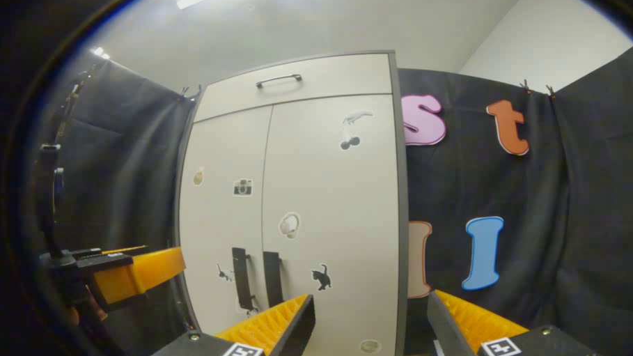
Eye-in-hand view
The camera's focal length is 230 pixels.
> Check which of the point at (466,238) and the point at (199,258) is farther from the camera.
The point at (466,238).
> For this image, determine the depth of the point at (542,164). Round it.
~20 inches.
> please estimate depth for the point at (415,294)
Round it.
~25 inches.
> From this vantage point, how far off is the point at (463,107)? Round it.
~27 inches.
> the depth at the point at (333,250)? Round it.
~15 inches.
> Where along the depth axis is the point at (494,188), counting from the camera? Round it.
~23 inches.
